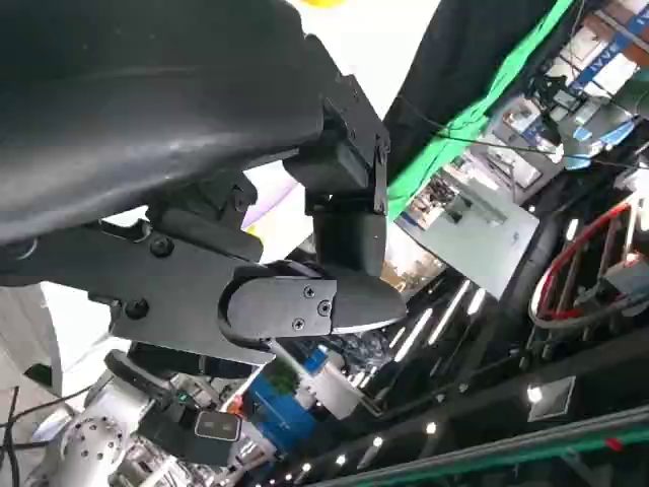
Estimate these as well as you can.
[request] Give the 3D distance separating the surface at (351, 389) and the surface at (624, 270).
[1] 1.91 m
[2] 6.51 m
[3] 12.02 m
[4] 3.52 m
[reply] 4
[request] For this image, is the camera closer to the surface at (358, 468) or not, when compared with the surface at (480, 16)?
[1] No
[2] Yes
[reply] 1
[request] what depth is the surface at (253, 422) at
[1] 3.12 m
[2] 5.65 m
[reply] 2
[request] How far is the surface at (376, 377) from me, looking through this camera?
[1] 7.33 m
[2] 5.07 m
[3] 10.62 m
[4] 15.36 m
[reply] 2
[request] Of the surface at (624, 270) and the surface at (351, 389), which lies nearer to the camera?
[1] the surface at (624, 270)
[2] the surface at (351, 389)
[reply] 1
